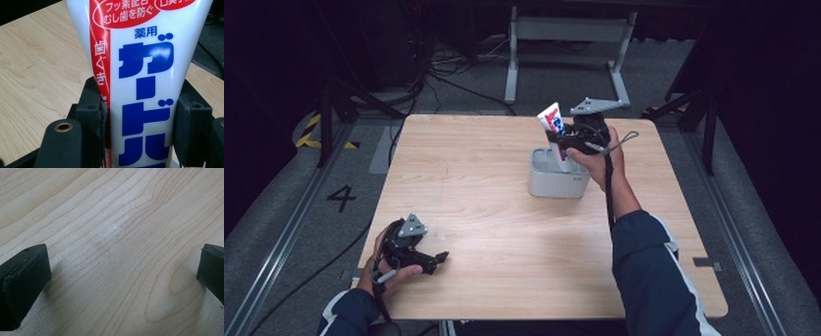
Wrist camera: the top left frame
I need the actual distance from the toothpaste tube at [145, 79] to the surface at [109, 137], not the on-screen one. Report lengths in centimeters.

Best guess: 2.7 centimeters.

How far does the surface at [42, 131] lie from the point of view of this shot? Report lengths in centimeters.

Around 30.8 centimeters.

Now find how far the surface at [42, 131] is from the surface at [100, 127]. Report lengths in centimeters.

Roughly 25.7 centimeters in a straight line.

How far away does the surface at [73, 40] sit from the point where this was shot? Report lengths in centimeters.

The depth is 43.9 centimeters.

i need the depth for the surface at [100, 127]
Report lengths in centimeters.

Depth: 7.4 centimeters.

